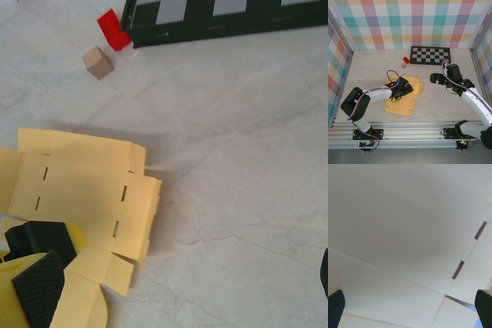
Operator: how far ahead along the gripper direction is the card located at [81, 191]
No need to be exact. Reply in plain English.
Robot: 23 centimeters ahead.
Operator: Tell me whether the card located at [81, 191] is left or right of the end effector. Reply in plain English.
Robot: Left, judging by the image.
